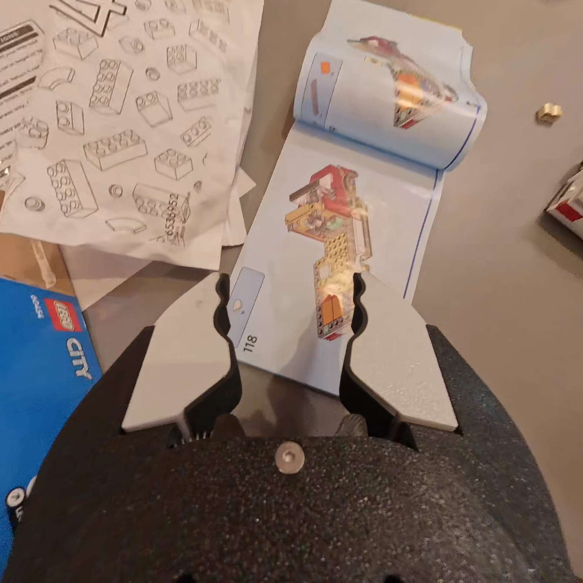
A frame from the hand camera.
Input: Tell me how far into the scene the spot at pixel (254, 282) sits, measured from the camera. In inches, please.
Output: ~6.8 in
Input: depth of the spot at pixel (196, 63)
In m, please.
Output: ~0.149 m
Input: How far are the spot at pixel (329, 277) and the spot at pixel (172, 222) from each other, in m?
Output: ~0.107 m
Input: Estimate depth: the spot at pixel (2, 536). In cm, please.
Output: ~8.0 cm
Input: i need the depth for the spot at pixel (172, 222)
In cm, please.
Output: ~14.6 cm
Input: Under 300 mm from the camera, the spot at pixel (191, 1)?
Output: Yes
